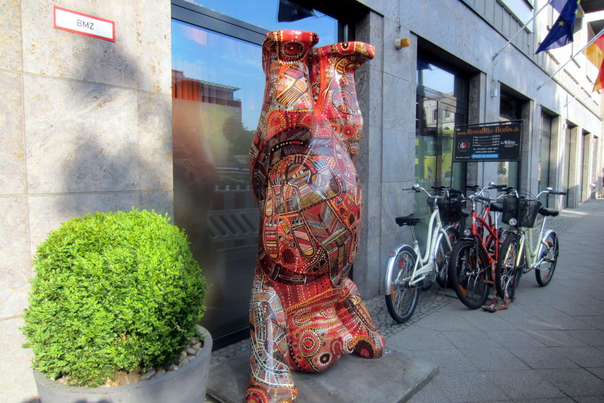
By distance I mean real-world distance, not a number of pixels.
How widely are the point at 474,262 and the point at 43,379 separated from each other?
4117mm

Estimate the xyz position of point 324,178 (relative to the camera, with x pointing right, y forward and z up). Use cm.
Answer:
(12, 222, 13)

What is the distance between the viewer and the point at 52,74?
7.19 ft

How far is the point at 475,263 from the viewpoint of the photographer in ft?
14.8

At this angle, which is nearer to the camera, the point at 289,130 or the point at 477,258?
the point at 289,130

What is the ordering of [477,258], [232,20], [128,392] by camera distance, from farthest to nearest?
[477,258] > [232,20] > [128,392]

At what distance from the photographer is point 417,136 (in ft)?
19.6

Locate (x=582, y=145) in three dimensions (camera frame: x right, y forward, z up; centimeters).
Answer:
(1382, 2017, 277)

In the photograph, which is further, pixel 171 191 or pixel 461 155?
pixel 461 155

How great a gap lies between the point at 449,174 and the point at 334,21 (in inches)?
139

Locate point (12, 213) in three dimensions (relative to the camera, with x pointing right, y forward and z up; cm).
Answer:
(-149, 210, -6)

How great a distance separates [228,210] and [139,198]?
1081 mm

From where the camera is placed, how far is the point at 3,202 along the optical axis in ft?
6.80

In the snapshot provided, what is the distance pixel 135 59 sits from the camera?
2504 mm

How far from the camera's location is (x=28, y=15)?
6.87ft

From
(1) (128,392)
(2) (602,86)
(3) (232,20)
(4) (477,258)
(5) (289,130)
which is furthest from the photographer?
(2) (602,86)

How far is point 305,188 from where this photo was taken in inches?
86.5

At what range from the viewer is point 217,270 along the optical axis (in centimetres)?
352

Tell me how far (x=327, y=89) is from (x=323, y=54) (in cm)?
21

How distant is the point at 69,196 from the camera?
227 cm

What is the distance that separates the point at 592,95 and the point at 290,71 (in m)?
24.6

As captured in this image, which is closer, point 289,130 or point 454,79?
point 289,130

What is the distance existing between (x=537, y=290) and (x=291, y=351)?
14.0 ft
